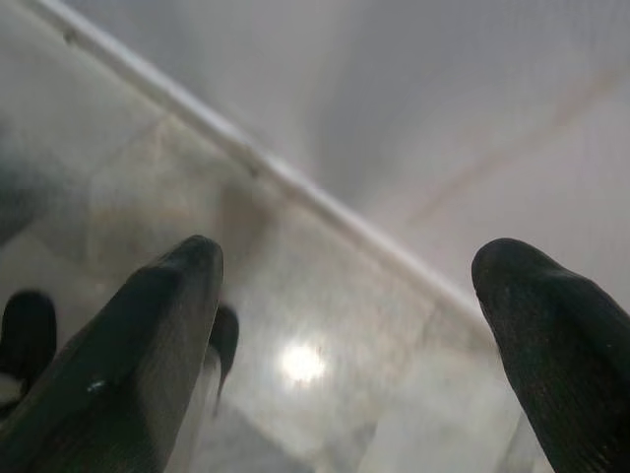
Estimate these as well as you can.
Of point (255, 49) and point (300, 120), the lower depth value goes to point (255, 49).
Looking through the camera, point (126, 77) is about 25 inches away.
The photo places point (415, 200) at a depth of 16 inches.
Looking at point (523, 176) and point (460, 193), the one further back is point (460, 193).
